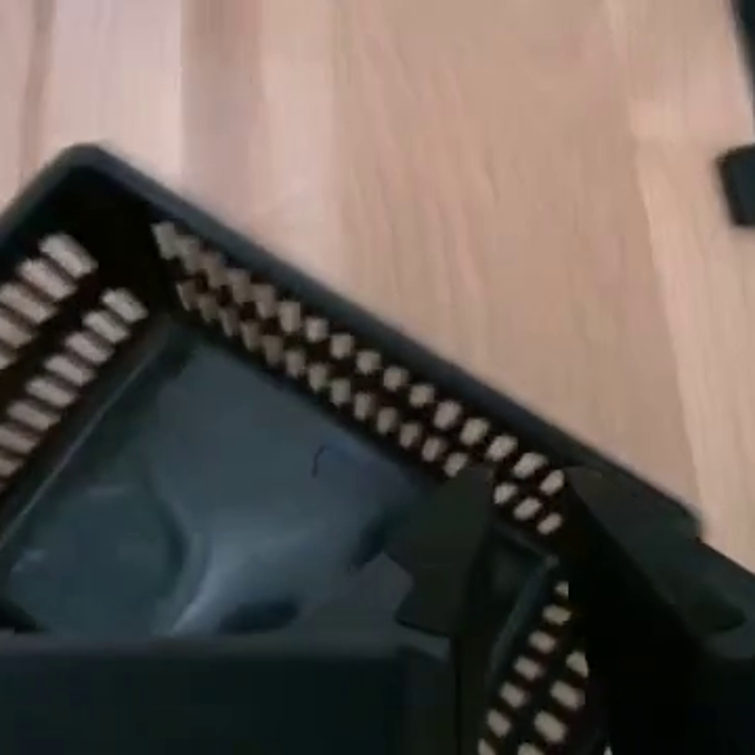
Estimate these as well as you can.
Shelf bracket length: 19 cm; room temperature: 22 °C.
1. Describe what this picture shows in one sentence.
A dark gripper reaches over a black plastic basket with slotted sides, which sits on a light wooden surface.
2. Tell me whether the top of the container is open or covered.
The top of the container is open.
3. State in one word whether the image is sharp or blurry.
Blurry
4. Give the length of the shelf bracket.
19 cm
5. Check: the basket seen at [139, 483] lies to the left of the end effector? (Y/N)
Y
